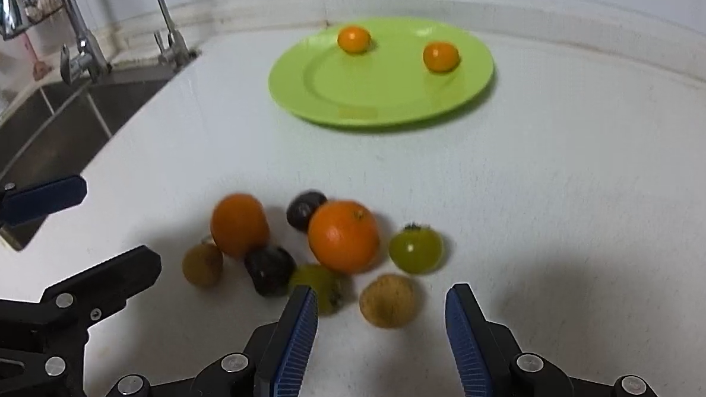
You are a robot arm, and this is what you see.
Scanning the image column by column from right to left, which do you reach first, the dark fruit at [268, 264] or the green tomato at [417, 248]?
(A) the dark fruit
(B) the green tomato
(B)
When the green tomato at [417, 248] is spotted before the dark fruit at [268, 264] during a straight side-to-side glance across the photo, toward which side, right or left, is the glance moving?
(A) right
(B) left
(B)
